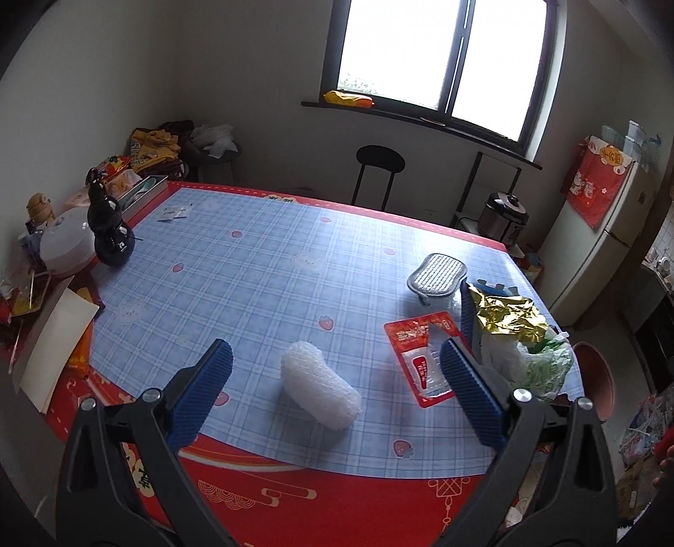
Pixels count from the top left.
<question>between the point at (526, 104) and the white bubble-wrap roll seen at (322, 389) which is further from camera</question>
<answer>point at (526, 104)</answer>
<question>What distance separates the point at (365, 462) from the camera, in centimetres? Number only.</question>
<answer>26.4</answer>
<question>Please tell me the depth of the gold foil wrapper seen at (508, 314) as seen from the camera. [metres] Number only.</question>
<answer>0.355</answer>
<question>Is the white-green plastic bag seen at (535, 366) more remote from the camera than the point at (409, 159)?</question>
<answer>nope</answer>
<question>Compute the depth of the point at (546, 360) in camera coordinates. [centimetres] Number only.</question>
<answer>26.4</answer>
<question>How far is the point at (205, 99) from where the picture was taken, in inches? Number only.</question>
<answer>42.3</answer>
